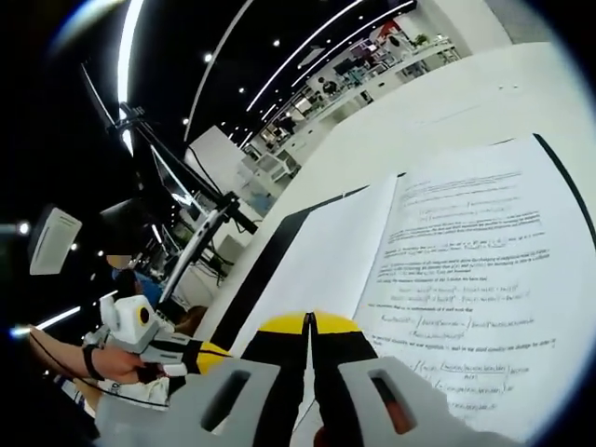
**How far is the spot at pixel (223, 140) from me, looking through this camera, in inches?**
The depth is 166.0 in.

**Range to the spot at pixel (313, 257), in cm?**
I'd estimate 24.5 cm.

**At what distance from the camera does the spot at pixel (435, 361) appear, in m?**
I'd say 0.069 m.

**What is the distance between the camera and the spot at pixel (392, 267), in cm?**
It's 14.0 cm away.

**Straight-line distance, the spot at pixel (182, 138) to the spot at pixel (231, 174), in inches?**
61.2 in or so.

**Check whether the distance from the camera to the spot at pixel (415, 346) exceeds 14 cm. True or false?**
false

